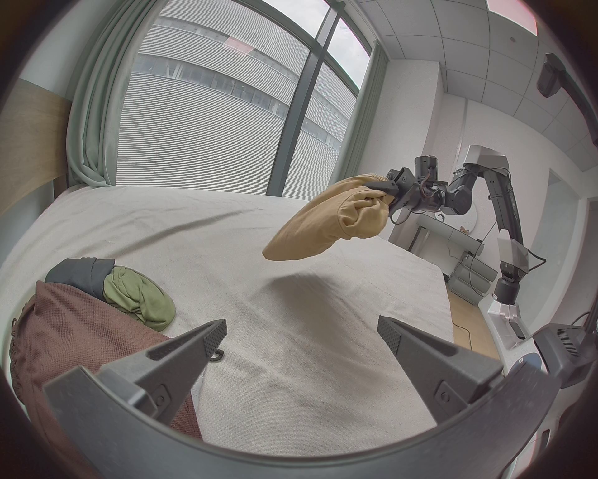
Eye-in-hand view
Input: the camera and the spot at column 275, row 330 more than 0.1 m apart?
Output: Yes.
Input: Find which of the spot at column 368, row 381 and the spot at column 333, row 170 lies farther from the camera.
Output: The spot at column 333, row 170.
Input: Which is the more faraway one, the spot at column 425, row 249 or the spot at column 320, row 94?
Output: The spot at column 425, row 249.
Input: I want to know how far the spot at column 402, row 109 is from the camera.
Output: Approximately 1.5 m.
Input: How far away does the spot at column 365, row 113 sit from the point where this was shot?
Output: Approximately 1.6 m.
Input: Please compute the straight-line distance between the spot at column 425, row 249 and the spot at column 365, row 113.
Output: Approximately 2.2 m.
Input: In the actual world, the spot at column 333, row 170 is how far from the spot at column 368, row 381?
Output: Approximately 2.0 m.
